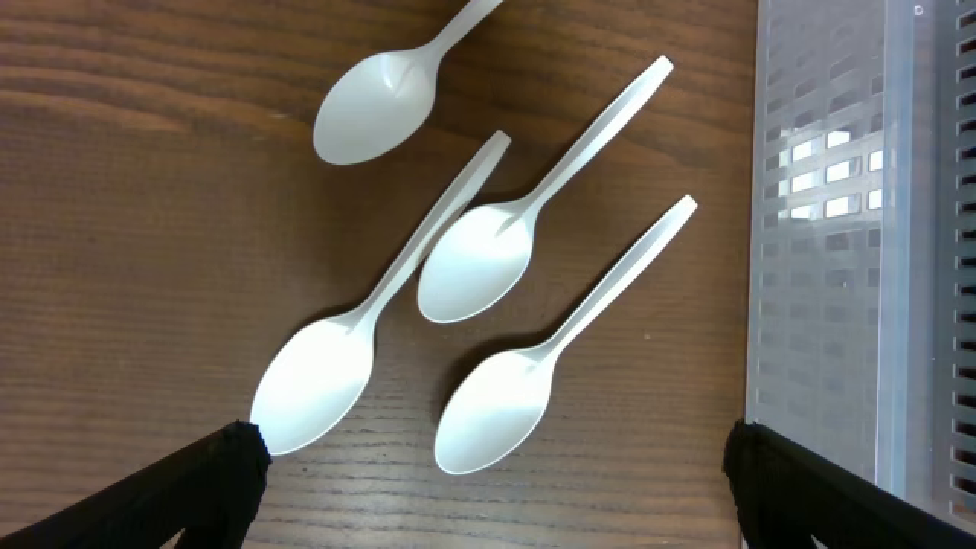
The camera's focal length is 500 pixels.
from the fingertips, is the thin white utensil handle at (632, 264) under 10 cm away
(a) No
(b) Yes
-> (a) No
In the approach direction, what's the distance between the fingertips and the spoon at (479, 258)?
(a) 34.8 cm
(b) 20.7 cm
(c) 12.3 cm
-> (c) 12.3 cm
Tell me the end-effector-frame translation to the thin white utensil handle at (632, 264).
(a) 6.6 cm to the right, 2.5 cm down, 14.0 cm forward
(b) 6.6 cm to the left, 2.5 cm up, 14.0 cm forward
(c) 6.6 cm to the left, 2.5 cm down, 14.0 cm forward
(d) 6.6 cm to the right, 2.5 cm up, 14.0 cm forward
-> (a) 6.6 cm to the right, 2.5 cm down, 14.0 cm forward
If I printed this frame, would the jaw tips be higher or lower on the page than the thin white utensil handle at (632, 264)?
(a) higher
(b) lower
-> (b) lower
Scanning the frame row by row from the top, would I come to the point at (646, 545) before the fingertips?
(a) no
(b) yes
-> (a) no
